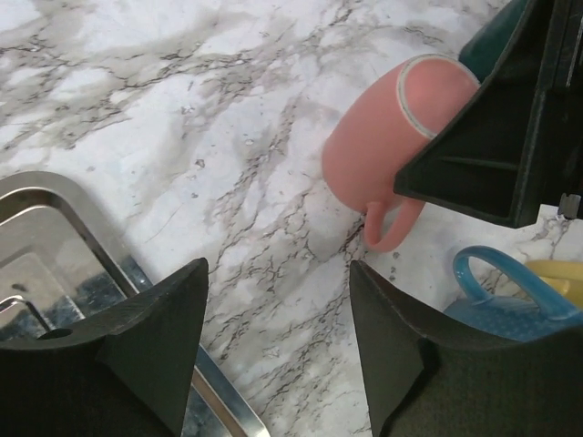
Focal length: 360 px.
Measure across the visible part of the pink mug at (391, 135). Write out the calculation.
Physical size ≈ 11.2 cm
Edge pixels: (357, 210), (429, 55)
Size in the image = √((429 - 357)² + (210 - 55)²) = 171 px
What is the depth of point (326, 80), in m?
0.306
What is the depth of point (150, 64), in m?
0.275
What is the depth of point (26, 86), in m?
0.251
